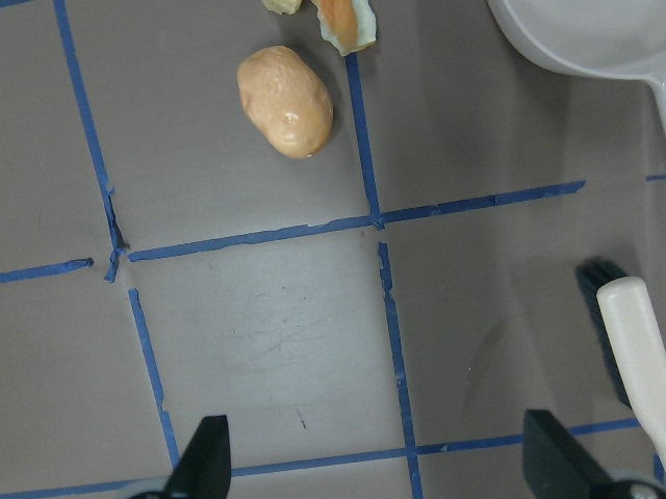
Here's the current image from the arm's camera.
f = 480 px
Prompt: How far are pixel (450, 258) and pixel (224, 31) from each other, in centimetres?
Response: 27.9 centimetres

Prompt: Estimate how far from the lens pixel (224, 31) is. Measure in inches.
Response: 16.1 inches

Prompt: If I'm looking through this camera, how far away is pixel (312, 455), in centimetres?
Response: 49.0 centimetres

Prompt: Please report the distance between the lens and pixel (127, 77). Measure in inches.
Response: 16.5 inches

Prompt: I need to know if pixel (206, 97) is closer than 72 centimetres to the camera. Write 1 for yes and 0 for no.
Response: 1

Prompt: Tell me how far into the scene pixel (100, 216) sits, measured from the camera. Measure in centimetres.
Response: 44.7 centimetres

